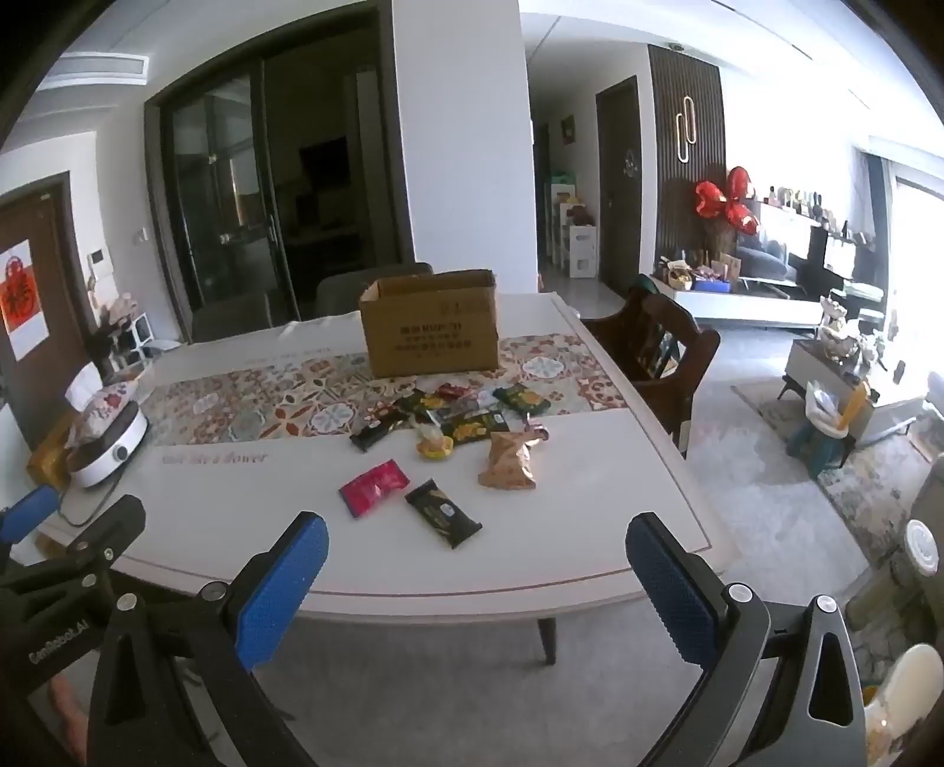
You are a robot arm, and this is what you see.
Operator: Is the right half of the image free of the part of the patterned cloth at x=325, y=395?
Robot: yes
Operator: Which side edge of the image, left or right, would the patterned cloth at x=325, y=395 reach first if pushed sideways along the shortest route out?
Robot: left
